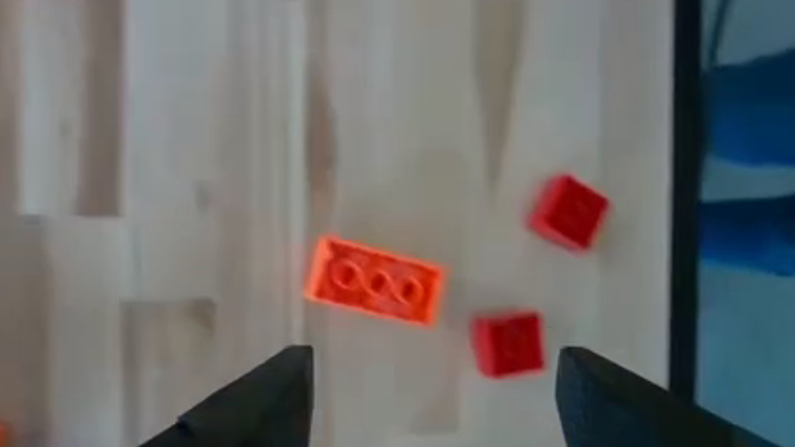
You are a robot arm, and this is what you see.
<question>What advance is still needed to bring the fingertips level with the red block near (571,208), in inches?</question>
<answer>9.1</answer>
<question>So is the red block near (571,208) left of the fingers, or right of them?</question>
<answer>right</answer>
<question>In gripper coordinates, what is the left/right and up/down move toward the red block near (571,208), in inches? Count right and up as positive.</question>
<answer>3.5, -1.0</answer>
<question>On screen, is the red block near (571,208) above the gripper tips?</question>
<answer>yes</answer>
